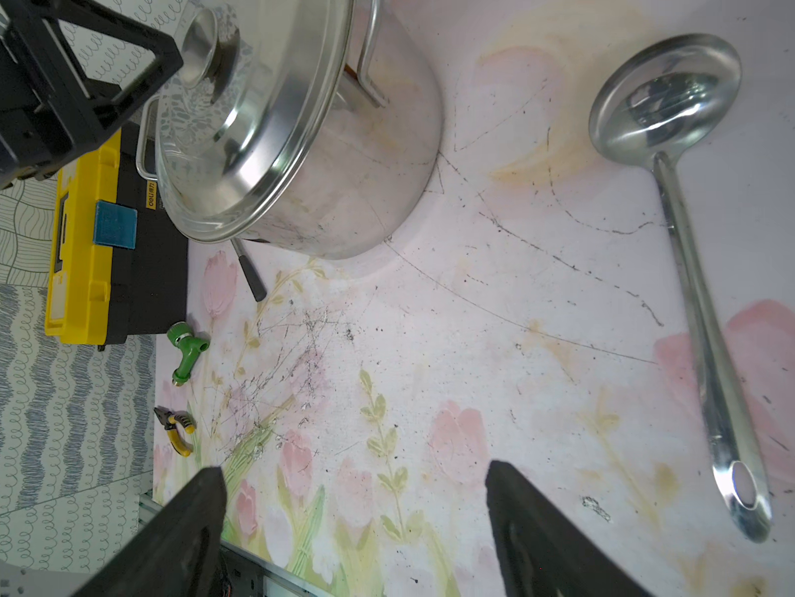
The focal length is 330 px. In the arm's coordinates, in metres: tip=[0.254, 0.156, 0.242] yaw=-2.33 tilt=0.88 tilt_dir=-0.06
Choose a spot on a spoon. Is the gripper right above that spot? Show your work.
Spoon: pixel (666, 98)
Going straight down, the gripper lands at: (526, 400)
Offset right in the image ~ 0.101 m
Offset up in the image ~ 0.181 m
Image right, in the arm's axes = (cos(yaw), sin(yaw)) = (cos(-2.33), sin(-2.33)) = (-0.688, -0.725)
Image up, in the arm's axes = (-sin(yaw), cos(yaw)) = (0.725, -0.688)
Move = offset right * image right + offset up * image up = 0.101 * (-0.688, -0.725) + 0.181 * (0.725, -0.688) = (0.062, -0.198) m
New position = tip + move = (0.254, 0.156) + (0.062, -0.198) = (0.316, -0.042) m
Distance to move = sqrt(0.062**2 + (-0.198)**2) = 0.207 m
Lined up (within 0.02 m)? 0.207 >= 0.02, so no
